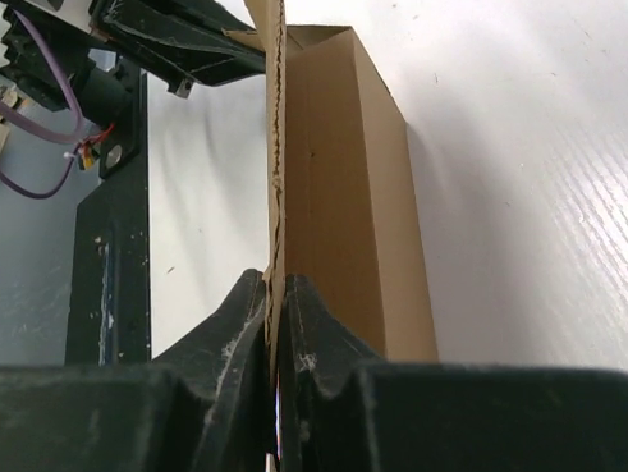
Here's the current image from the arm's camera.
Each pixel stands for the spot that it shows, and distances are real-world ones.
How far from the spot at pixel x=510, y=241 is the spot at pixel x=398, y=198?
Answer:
6.3 cm
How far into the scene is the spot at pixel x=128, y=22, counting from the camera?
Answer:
31.5 cm
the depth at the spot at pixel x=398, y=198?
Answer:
26.6 cm
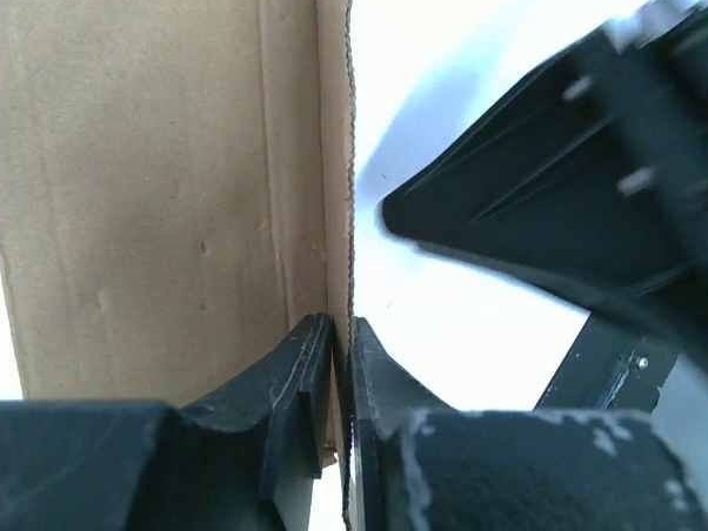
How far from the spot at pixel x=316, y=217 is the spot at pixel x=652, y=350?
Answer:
32.8 cm
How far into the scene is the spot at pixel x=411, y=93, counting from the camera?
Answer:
21.4 cm
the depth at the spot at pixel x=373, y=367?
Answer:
9.7 cm
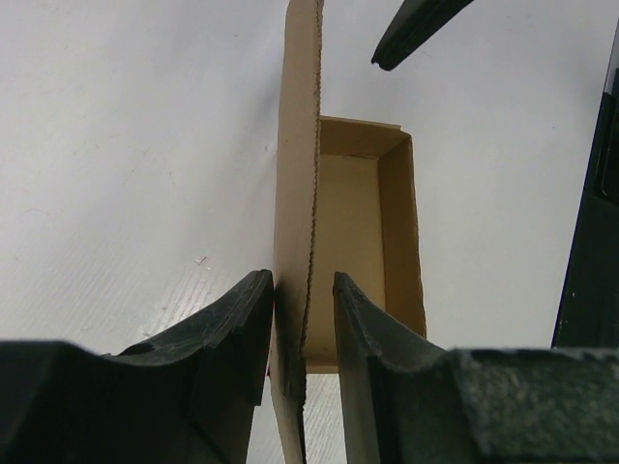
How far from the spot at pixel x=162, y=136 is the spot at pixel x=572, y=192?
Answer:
40.2 cm
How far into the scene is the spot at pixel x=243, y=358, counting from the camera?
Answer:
9.1 cm
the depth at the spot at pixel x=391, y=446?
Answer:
5.2 cm
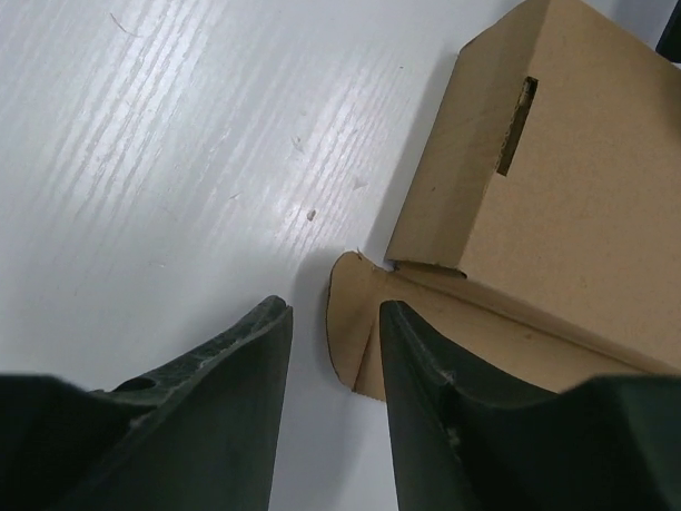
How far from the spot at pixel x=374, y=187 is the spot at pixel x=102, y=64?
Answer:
10.3 cm
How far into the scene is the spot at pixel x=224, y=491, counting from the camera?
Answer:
7.2 cm
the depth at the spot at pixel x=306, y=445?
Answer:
17.5 cm
